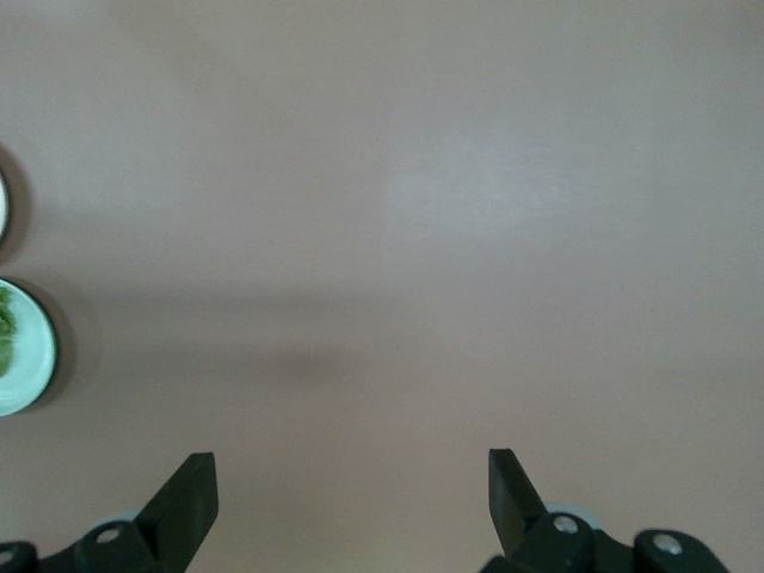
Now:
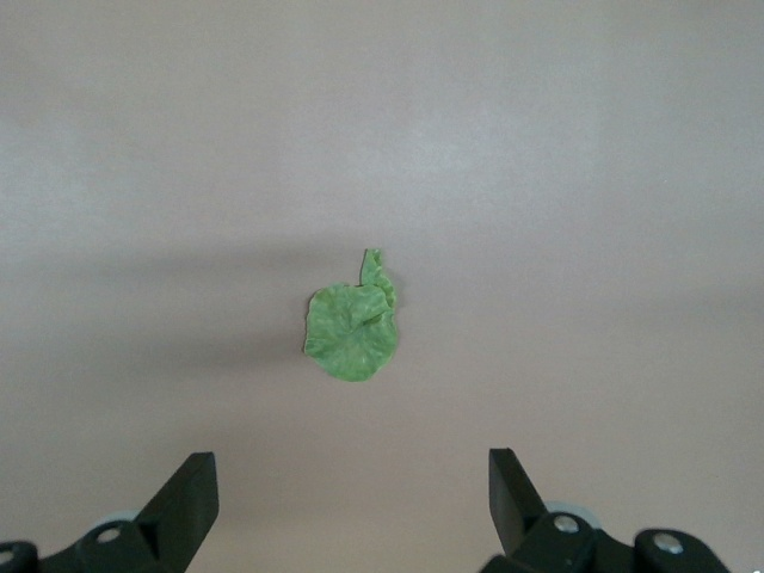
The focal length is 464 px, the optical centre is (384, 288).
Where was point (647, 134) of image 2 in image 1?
[699, 136]
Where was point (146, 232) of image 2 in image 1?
[281, 183]
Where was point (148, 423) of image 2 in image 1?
[260, 341]
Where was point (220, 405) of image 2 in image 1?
[321, 332]
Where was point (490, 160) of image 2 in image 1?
[564, 148]
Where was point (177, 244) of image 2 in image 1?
[304, 195]
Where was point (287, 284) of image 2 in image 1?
[388, 236]
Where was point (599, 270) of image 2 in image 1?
[650, 248]
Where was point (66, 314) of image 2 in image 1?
[209, 244]
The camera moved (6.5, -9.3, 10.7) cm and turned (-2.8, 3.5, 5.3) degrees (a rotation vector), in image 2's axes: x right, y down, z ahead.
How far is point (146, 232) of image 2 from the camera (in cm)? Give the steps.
In image 1: (281, 183)
Lens distortion: small
Corrected for the turn = (281, 183) rotated by (2.8, -3.5, -5.3) degrees = (239, 169)
Disparity in x = 239 − 146 = 93 px
Pixels from centre = 239 − 384 = -145 px
Depth = (focal length × move right − pixels from centre × move ahead) ÷ disparity = (464 × 6.5 − (-145) × 10.7) ÷ 93 = (3016 − (-1551.5)) ÷ 93 = 4567.5 ÷ 93 = 49.1 cm
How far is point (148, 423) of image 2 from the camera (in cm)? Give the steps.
In image 1: (260, 341)
Lens distortion: small
Corrected for the turn = (260, 341) rotated by (2.8, -3.5, -5.3) degrees = (234, 332)
Disparity in y = 332 − 423 = -91 px
Pixels from centre = 332 − 288 = 44 px
Depth = (focal length × move down − pixels from centre × move ahead) ÷ disparity = (464 × (-9.3) − 44 × 10.7) ÷ (-91) = (-4315.2 − 470.8) ÷ (-91) = -4786 ÷ (-91) = 52.6 cm
